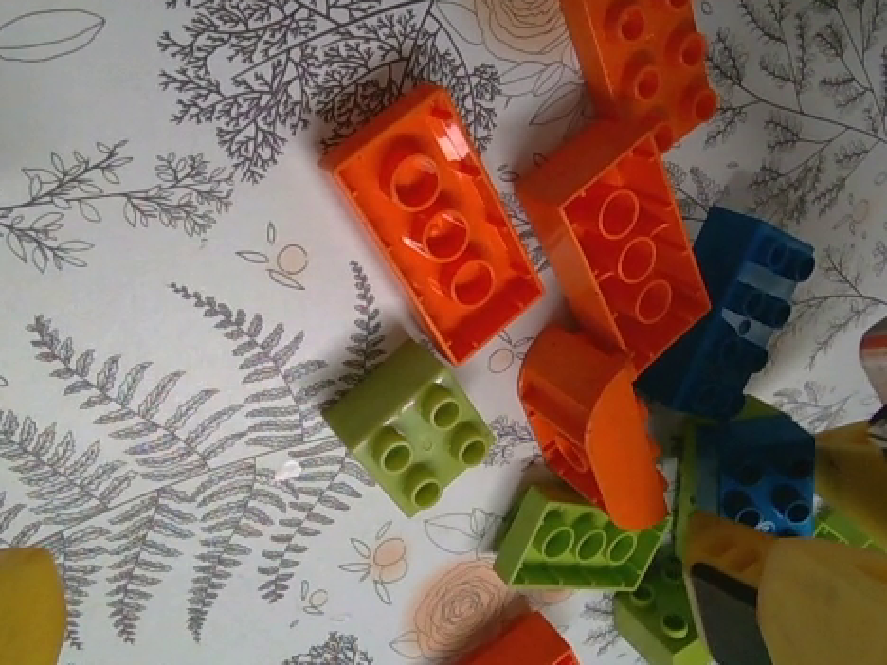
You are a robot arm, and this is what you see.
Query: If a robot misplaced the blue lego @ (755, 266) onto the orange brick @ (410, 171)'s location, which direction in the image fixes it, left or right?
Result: Right
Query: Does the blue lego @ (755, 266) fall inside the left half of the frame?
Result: No
